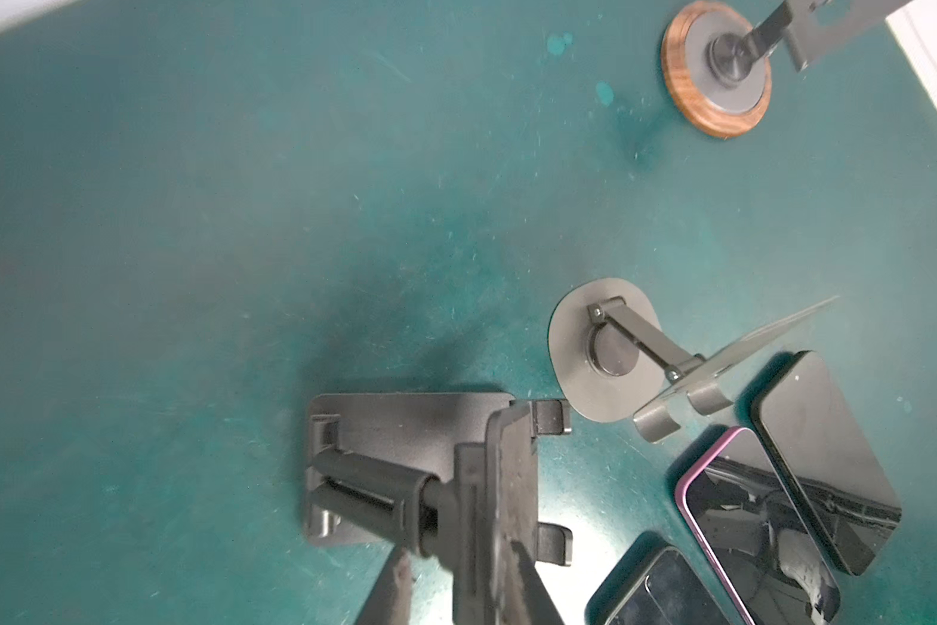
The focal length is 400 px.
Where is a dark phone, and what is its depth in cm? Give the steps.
Position in the image: (803, 416)
Edge pixels: (779, 375), (877, 552)
Size in the image = sqrt((877 - 779)**2 + (552 - 375)**2) = 202 px
Physical size ~ 14.9 cm
Depth = focal length * physical size / size in the image = 400 * 14.9 / 202 = 29.5 cm
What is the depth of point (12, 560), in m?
0.171
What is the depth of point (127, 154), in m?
0.192
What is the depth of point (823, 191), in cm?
31.6
